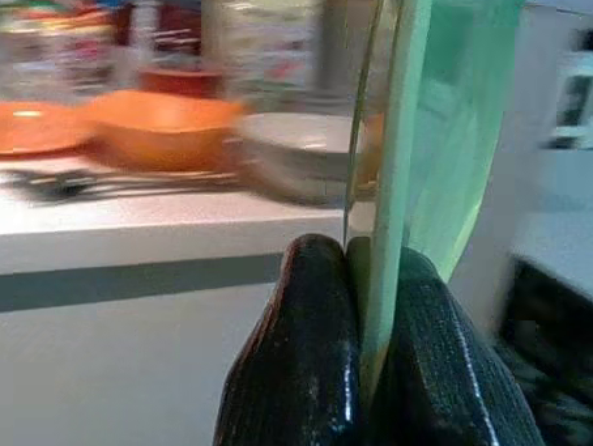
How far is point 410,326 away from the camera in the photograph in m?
0.065

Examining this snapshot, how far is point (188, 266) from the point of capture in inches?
19.55

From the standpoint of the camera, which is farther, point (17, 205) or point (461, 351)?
point (17, 205)

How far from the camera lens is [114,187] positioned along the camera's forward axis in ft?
1.653

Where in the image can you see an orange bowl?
(162, 127)

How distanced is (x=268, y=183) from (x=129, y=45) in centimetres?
43.0

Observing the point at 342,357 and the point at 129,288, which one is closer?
the point at 342,357

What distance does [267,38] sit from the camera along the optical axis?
2.584 feet

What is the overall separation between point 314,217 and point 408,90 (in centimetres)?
45.0

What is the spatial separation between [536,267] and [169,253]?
1.482 feet

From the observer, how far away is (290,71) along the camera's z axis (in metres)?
0.821

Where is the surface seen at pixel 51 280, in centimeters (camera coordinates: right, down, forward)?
(-20.8, 4.9, 45.5)

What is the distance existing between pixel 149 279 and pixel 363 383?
445 mm

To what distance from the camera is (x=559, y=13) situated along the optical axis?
526mm

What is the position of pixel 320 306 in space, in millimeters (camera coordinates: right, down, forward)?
(3, 11, 69)

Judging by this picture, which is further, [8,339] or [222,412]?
[8,339]

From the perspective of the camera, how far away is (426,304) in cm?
6.7

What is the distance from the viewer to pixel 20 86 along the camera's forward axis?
0.774m
